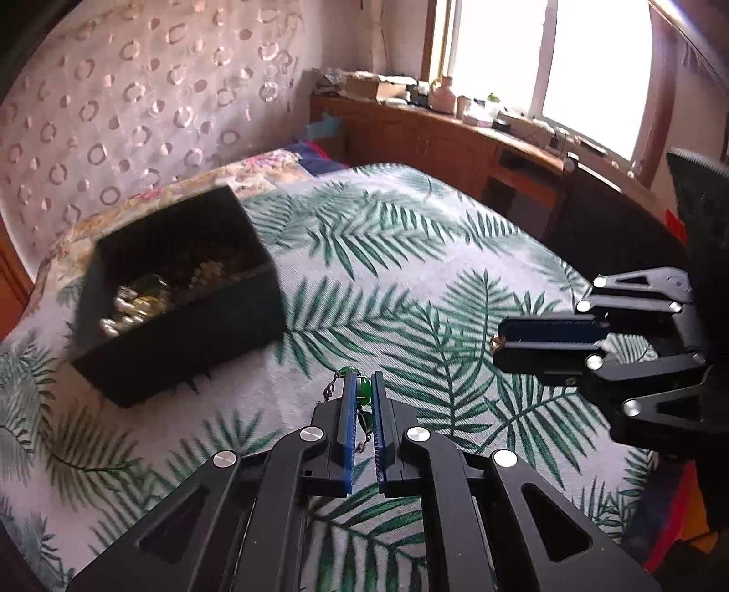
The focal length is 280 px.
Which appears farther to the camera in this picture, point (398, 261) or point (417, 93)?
point (417, 93)

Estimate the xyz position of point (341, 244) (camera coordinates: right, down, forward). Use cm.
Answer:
(-1.9, -5.7, 23.7)

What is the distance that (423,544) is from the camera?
3.74 inches

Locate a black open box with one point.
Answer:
[182, 292]

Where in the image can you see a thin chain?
[331,387]

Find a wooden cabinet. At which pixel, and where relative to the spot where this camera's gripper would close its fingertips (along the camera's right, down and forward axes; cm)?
(433,137), offset (34.6, -89.2, 103.9)

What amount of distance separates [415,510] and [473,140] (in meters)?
1.340

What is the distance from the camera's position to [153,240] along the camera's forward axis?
0.173m

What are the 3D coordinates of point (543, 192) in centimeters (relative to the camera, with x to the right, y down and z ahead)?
(73.4, -47.9, 89.8)

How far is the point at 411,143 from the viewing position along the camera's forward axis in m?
1.288

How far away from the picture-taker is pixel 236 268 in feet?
0.607

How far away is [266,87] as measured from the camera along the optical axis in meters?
1.392

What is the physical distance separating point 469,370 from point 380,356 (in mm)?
56

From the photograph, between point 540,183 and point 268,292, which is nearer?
point 268,292

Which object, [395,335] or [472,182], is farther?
[472,182]

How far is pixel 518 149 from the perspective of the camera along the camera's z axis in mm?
889

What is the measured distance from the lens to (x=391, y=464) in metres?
0.071

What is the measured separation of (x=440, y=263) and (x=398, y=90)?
1700 mm

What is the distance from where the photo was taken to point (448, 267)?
0.227m

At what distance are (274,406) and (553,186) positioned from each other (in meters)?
1.207
